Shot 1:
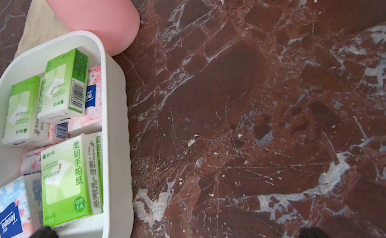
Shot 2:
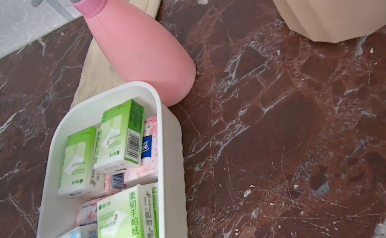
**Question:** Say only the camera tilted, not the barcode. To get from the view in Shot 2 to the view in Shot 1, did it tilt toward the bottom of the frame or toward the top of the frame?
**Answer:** toward the bottom of the frame

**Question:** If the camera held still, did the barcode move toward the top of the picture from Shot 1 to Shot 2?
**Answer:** no

